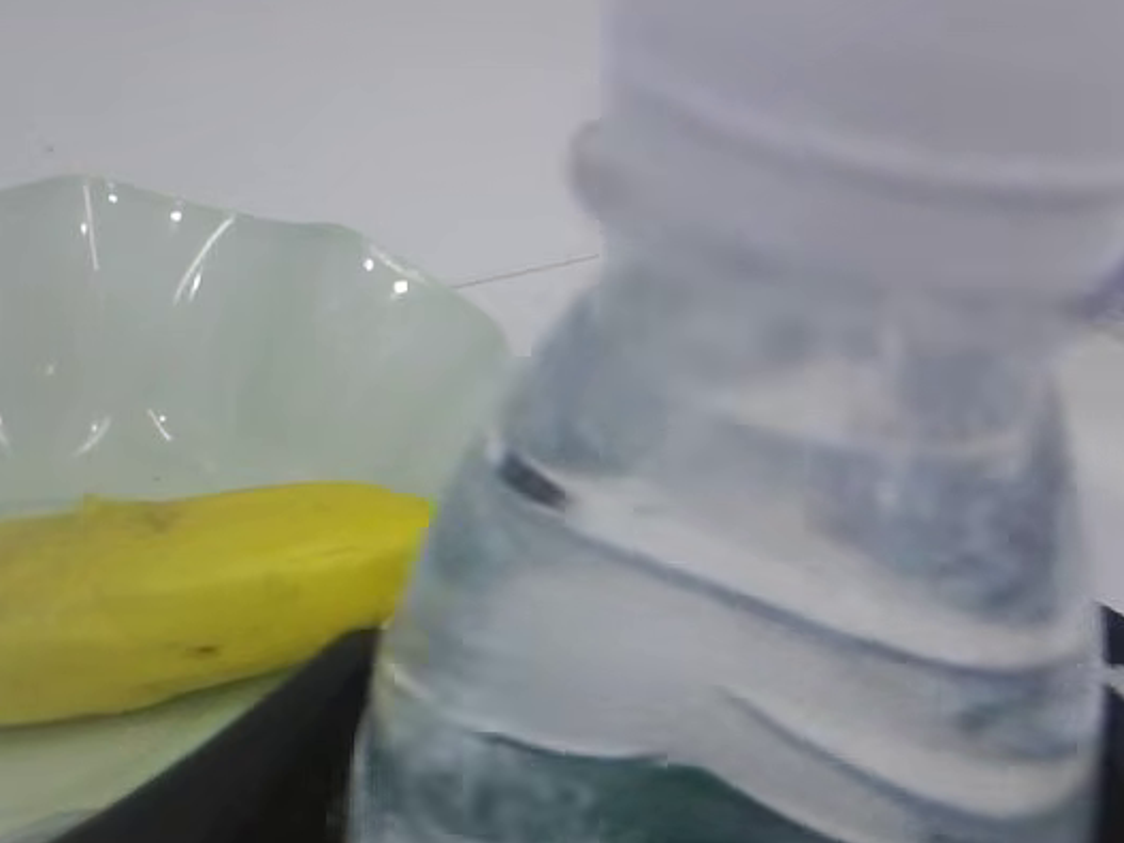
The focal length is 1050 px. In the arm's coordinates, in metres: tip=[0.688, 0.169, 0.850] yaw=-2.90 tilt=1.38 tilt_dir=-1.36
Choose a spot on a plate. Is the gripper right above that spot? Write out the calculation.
Plate: at (156, 265)
Where the gripper would land: below the image
Error right in the image ≈ -0.132 m
Error up in the image ≈ 0.171 m
Image right, in the arm's axes = (cos(yaw), sin(yaw)) = (cos(-2.90), sin(-2.90)) = (-0.971, -0.239)
Image up, in the arm's axes = (-sin(yaw), cos(yaw)) = (0.239, -0.971)
Move = error right × image right + error up × image up = -0.132 × (-0.971, -0.239) + 0.171 × (0.239, -0.971) = (0.169, -0.134) m
Goal = tip + move = (0.688, 0.169) + (0.169, -0.134) = (0.857, 0.035) m
Distance to move = √(0.169² + (-0.134)²) = 0.216 m
Lined up (within 0.02 m)? 0.216 ≥ 0.02, so no
